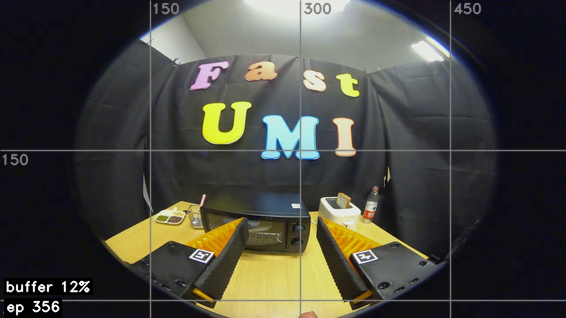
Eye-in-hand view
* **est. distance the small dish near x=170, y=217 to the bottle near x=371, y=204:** 38.5 inches
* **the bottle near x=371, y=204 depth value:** 22.8 inches
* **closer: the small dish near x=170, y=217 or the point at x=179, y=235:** The point at x=179, y=235
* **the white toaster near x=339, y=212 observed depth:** 18.6 inches
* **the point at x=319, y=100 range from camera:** 37.2 inches
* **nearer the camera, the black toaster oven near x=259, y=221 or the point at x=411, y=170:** The black toaster oven near x=259, y=221
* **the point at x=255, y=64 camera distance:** 35.6 inches
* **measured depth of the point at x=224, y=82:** 34.4 inches
